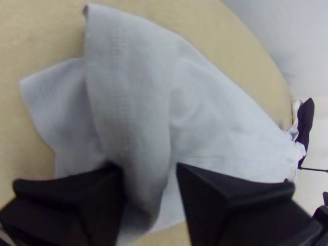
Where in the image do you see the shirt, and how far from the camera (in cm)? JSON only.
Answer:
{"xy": [128, 90], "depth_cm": 9.6}

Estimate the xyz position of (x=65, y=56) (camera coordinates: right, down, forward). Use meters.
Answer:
(-0.071, -0.049, 0.090)

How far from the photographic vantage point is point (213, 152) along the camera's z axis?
0.154 metres

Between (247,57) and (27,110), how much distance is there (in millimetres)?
321

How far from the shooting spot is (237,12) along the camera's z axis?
0.334 m

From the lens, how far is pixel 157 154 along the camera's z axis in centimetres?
10.8

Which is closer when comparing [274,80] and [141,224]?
[141,224]

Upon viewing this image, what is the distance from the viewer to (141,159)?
0.338ft

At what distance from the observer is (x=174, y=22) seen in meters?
0.147

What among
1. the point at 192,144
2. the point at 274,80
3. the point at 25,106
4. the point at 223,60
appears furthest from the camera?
the point at 274,80

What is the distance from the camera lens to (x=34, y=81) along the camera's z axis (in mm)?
77

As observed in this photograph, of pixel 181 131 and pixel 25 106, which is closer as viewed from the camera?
pixel 25 106

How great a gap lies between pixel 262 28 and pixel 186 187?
0.551 m

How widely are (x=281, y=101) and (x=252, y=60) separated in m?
0.234

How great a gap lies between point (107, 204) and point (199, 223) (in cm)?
4.9

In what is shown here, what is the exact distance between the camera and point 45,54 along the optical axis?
3.21 inches

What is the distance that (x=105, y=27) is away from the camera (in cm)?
8.6

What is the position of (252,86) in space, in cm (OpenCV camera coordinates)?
(16.0, -6.7, 24.7)
